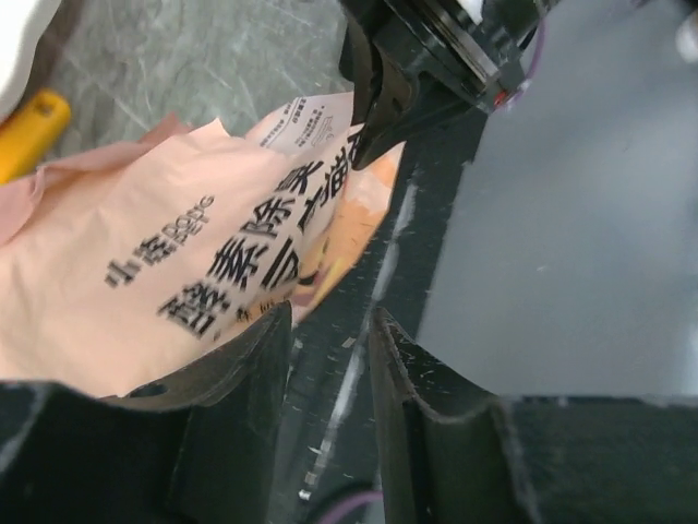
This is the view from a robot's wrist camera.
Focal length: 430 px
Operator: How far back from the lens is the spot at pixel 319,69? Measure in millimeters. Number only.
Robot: 405
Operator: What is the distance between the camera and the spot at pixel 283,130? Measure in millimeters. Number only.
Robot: 284
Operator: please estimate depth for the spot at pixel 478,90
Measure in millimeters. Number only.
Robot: 187
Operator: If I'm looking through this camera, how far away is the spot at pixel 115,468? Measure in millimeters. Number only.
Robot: 39
